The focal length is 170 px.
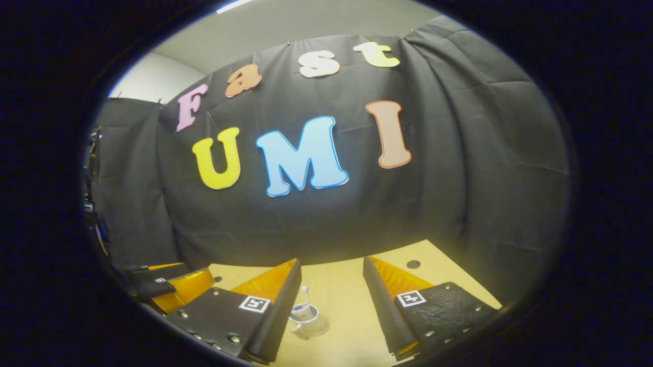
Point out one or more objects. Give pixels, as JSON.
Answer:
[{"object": "cup", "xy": [309, 323]}]

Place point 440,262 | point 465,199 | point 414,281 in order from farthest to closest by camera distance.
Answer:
point 465,199 → point 440,262 → point 414,281

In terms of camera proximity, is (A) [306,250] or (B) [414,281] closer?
(B) [414,281]

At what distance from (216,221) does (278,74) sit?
932 mm

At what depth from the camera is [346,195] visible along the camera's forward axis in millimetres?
671

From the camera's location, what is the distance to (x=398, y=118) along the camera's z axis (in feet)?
2.14

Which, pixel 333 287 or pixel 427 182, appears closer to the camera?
pixel 333 287

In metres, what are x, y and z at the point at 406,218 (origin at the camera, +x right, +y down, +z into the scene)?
(0.371, 0.163, 0.693)

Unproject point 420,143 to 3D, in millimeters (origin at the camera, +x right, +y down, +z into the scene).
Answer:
(445, -239, 666)

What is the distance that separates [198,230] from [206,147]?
0.53m

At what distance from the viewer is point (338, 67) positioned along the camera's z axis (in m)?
0.63

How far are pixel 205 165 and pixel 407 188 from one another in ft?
3.29

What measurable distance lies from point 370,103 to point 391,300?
31.16 inches

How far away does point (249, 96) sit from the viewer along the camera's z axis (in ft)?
2.10

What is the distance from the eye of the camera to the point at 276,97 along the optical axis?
2.110 ft

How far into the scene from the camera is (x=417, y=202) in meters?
0.69

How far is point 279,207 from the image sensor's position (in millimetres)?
689

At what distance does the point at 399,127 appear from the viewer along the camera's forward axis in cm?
65.2
